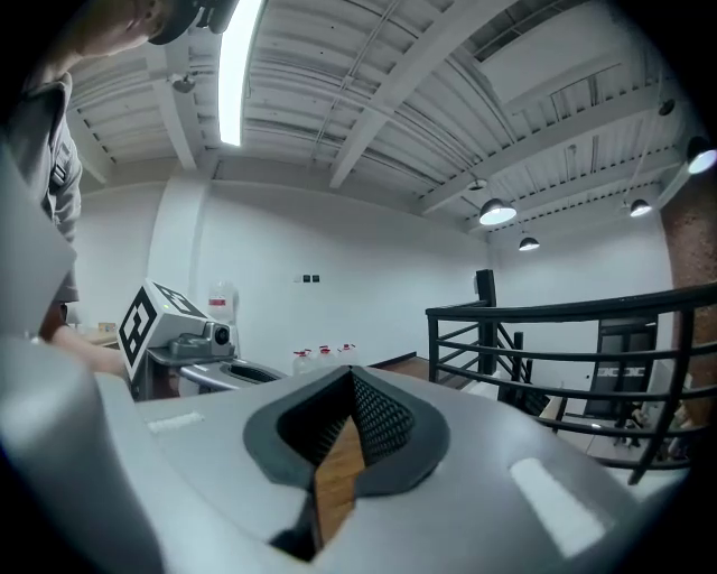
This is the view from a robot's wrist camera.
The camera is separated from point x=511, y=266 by 416 cm.
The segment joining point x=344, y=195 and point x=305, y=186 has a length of 60 cm.
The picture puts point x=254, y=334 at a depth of 175 cm.
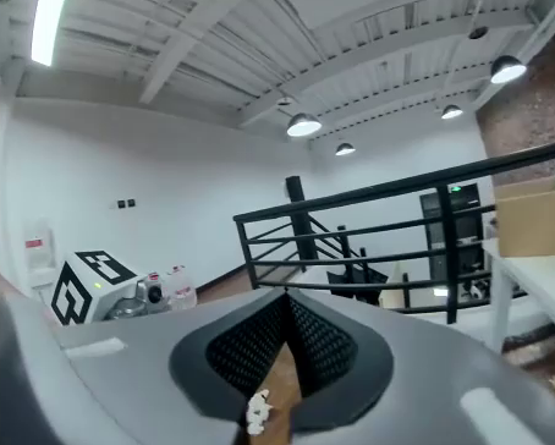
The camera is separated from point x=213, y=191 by 290 cm.
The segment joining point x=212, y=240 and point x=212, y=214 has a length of 40 cm.
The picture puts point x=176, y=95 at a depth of 230 cm.
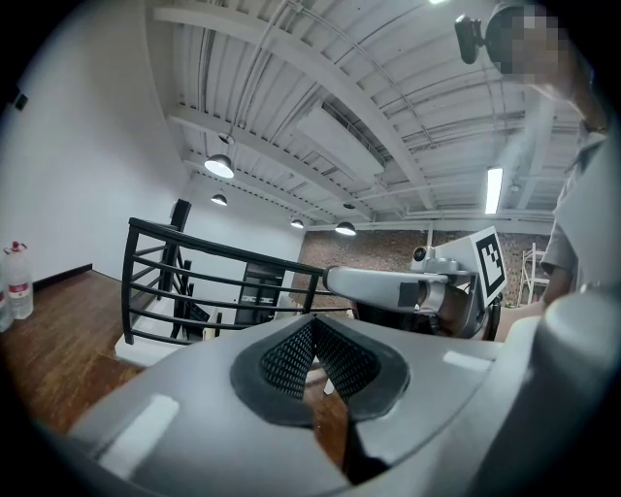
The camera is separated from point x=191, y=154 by 308 cm.
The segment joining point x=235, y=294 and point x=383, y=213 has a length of 654 cm.
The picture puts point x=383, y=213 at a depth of 437 cm.
